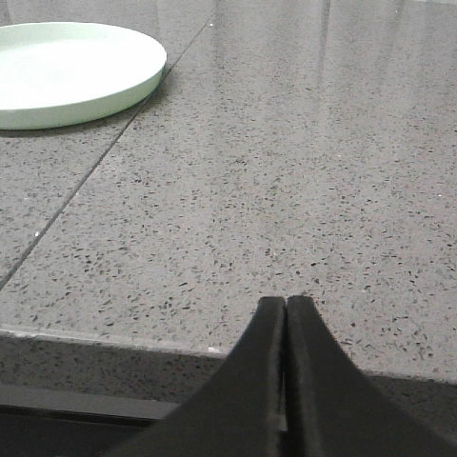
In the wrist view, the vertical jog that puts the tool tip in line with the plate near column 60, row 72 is 37 mm up.
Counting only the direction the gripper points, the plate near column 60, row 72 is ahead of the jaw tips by 311 mm.
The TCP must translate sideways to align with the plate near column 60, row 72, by 186 mm to the left.
